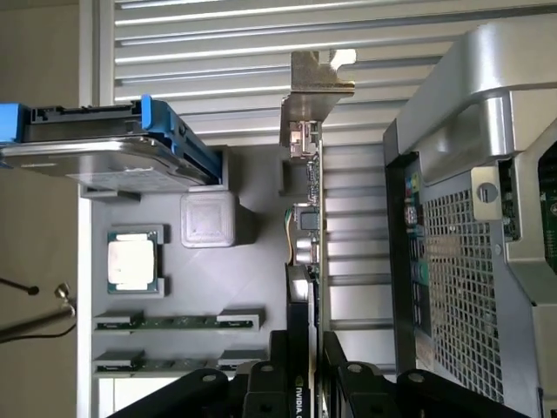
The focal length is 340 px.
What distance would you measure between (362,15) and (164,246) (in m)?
0.288

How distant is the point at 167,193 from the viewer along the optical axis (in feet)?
1.040

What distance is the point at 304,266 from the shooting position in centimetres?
14.2

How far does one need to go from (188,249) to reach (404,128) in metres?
0.207

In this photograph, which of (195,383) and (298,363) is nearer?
(195,383)

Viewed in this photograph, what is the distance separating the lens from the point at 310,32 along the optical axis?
0.327m

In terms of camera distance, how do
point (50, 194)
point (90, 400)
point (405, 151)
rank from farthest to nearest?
point (50, 194) → point (90, 400) → point (405, 151)

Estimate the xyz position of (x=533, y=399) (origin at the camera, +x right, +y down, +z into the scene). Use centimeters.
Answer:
(10.1, 7.4, 13.5)

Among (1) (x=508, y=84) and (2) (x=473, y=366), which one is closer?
(1) (x=508, y=84)

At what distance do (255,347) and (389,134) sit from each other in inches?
8.44

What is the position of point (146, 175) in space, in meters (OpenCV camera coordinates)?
(-0.089, -0.025, 0.231)

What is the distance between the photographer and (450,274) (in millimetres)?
208

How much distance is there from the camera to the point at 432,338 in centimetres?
24.1

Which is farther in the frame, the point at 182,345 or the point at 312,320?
the point at 182,345

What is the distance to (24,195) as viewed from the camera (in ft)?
4.131

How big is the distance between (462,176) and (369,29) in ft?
0.678

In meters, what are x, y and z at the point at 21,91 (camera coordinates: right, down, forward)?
(-0.976, -0.461, 1.288)

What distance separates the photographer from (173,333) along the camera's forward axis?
30.7cm

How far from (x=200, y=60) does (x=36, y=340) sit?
4.380 ft

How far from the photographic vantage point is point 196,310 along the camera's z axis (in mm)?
308

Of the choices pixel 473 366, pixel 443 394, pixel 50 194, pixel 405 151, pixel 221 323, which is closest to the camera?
pixel 443 394

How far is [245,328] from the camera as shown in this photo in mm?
281

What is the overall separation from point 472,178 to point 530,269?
0.046 meters
